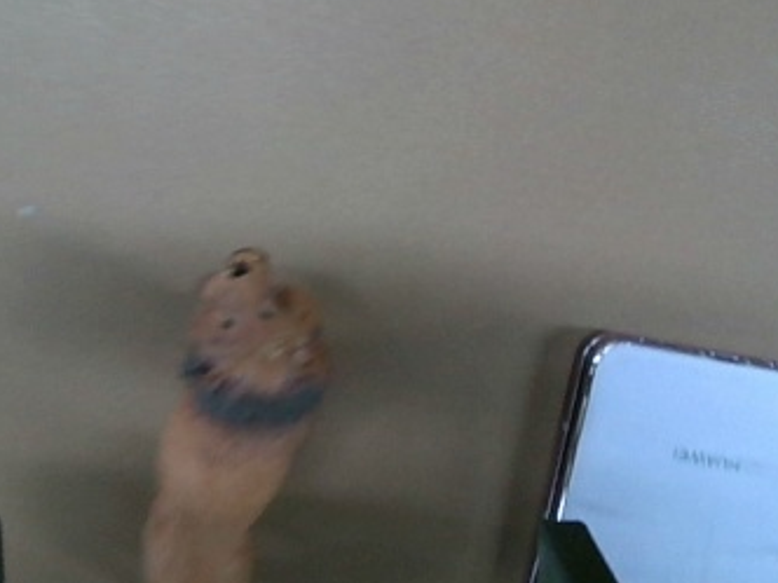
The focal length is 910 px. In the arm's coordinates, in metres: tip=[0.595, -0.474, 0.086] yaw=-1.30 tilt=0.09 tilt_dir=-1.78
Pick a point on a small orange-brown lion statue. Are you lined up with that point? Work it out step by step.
Small orange-brown lion statue: at (233, 446)
Spot straight below the gripper: (270, 442)
Error right in the picture ~ -0.008 m
Error up in the picture ~ 0.000 m
Picture right, in the arm's axes = (cos(yaw), sin(yaw)) = (cos(-1.30), sin(-1.30)) = (0.267, -0.964)
Picture up, in the arm's axes = (-sin(yaw), cos(yaw)) = (0.964, 0.267)
Move = error right * picture right + error up * picture up = -0.008 * (0.267, -0.964) + 0.000 * (0.964, 0.267) = (-0.002, 0.008) m
Goal = tip + move = (0.595, -0.474) + (-0.002, 0.008) = (0.593, -0.466) m
Distance to move = sqrt((-0.002)**2 + 0.008**2) = 0.008 m
Lined up (within 0.02 m)? 0.008 < 0.02, so yes
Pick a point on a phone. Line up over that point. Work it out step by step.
Phone: at (704, 495)
Spot straight below the gripper: (270, 442)
Error right in the picture ~ 0.119 m
Error up in the picture ~ -0.033 m
Picture right, in the arm's axes = (cos(yaw), sin(yaw)) = (cos(-1.30), sin(-1.30)) = (0.267, -0.964)
Picture up, in the arm's axes = (-sin(yaw), cos(yaw)) = (0.964, 0.267)
Move = error right * picture right + error up * picture up = 0.119 * (0.267, -0.964) + (-0.033) * (0.964, 0.267) = (0.000, -0.124) m
Goal = tip + move = (0.595, -0.474) + (0.000, -0.124) = (0.595, -0.598) m
Distance to move = sqrt(0.000**2 + (-0.124)**2) = 0.124 m
Lined up already (within 0.02 m)? 0.124 >= 0.02, so no
